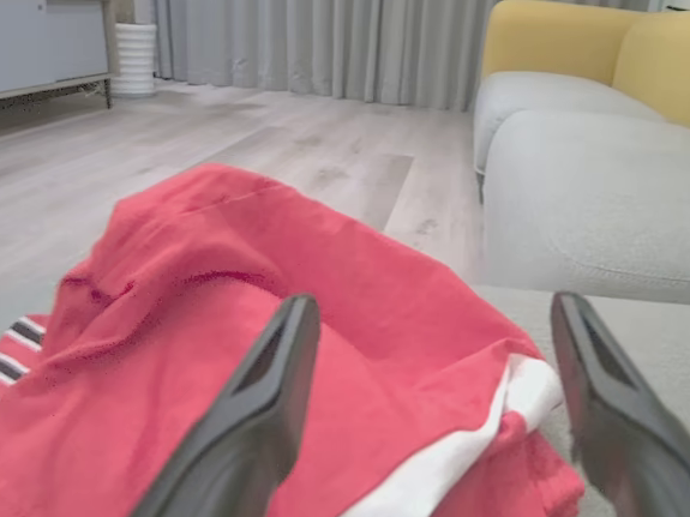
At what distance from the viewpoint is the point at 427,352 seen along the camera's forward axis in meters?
0.284

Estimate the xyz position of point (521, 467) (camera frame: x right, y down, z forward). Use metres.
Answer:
(0.069, 0.082, 0.221)

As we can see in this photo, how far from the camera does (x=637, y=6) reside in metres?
3.132

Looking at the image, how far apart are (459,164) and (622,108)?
28.37 inches

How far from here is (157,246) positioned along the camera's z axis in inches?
9.39

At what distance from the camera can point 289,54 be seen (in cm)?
363.4

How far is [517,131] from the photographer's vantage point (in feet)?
4.284

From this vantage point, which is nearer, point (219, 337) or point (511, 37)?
point (219, 337)

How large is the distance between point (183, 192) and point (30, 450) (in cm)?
11.1

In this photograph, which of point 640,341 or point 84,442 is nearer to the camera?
point 84,442

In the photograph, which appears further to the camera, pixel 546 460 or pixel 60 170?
pixel 60 170

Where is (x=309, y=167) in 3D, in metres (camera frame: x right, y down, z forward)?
(-0.120, -0.322, 2.124)

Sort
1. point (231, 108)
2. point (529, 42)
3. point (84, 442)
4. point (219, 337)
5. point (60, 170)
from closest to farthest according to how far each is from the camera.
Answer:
1. point (84, 442)
2. point (219, 337)
3. point (60, 170)
4. point (529, 42)
5. point (231, 108)

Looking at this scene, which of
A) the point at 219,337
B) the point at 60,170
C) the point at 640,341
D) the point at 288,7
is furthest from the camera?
the point at 288,7

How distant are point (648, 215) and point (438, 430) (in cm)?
59.6

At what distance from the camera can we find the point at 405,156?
2.384 metres

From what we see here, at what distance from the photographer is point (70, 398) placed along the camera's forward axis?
0.217 metres

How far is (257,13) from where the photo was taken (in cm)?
358.9

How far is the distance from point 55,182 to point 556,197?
154.0 cm

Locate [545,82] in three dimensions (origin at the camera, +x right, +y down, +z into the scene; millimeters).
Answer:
(775, -686, 2199)

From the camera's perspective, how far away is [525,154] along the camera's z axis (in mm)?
1085

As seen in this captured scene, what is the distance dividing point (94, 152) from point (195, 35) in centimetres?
181.6

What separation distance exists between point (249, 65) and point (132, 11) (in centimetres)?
75.8
